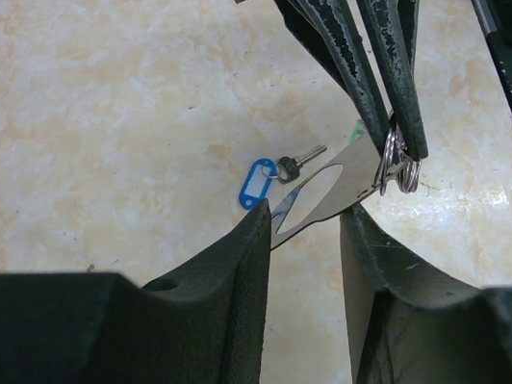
the blue tag side relative to gripper (left/right): Left.
the blue tag ahead of fingertips along the tool axis: 14.8 centimetres.
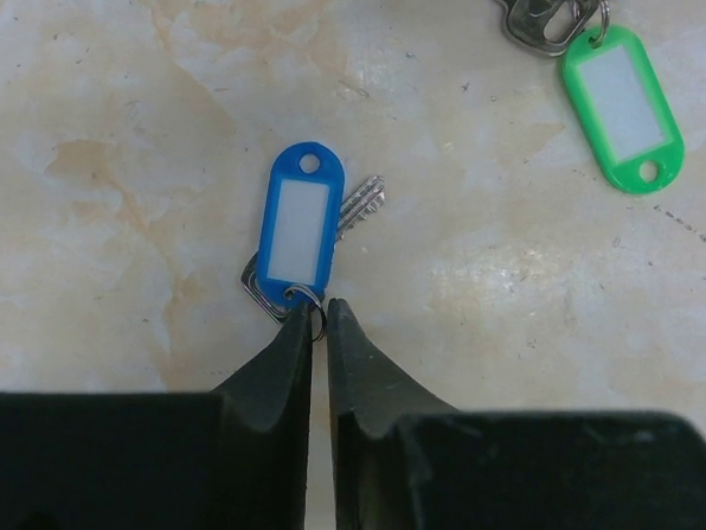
the green-tagged key at (611, 84) side relative to gripper (left/right): Right.
the green-tagged key at (611, 84) ahead of fingertips along the tool axis: 4.4 centimetres.
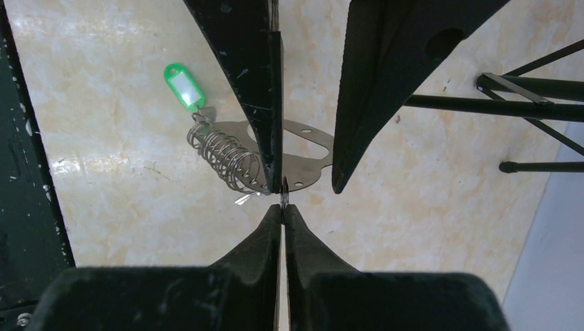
the green-tagged key side relative to gripper (left/right): Left.
the green-tagged key ahead of fingertips along the tool axis: 16.4 centimetres.
